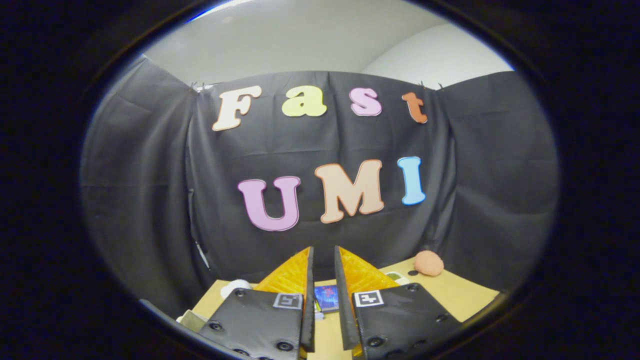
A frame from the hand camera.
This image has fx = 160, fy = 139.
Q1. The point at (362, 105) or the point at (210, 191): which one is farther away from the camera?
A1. the point at (362, 105)

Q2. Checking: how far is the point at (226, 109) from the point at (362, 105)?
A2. approx. 80.9 cm

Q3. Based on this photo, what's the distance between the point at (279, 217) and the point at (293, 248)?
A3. approx. 20.6 cm

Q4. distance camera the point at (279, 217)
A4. approx. 78.8 cm

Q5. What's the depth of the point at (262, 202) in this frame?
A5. approx. 77.5 cm

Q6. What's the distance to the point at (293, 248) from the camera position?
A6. approx. 79.4 cm

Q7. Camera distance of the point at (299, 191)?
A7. approx. 79.9 cm

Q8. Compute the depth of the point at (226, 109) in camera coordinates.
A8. approx. 71.4 cm

